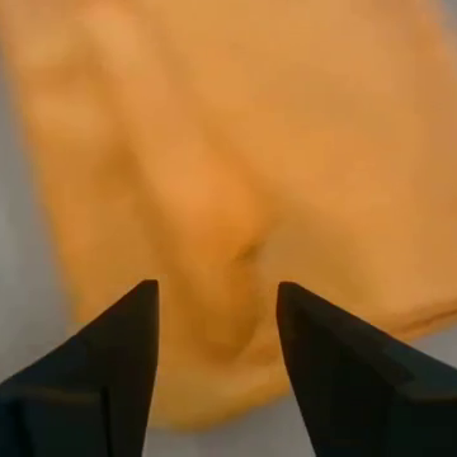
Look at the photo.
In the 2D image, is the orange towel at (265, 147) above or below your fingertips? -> above
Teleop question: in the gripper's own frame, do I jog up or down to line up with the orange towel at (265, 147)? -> up
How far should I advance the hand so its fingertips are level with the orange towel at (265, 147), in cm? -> ~7.6 centimeters
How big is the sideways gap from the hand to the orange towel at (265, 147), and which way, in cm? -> 2.2 centimeters to the right
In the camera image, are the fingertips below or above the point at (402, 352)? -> above
